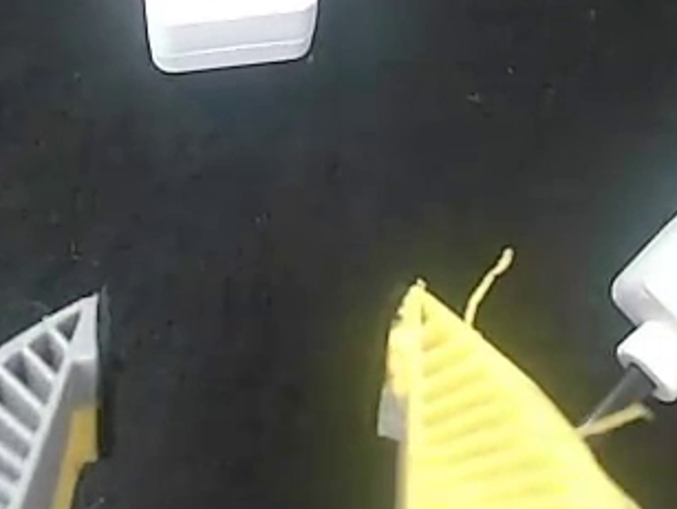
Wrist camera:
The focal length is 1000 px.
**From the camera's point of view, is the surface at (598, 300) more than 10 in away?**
nope

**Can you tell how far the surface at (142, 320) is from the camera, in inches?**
about 6.6 in

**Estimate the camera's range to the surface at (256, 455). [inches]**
about 6.5 in

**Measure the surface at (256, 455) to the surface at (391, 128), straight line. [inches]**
about 2.5 in

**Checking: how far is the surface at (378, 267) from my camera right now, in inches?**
about 7.0 in

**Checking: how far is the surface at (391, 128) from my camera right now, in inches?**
about 7.3 in

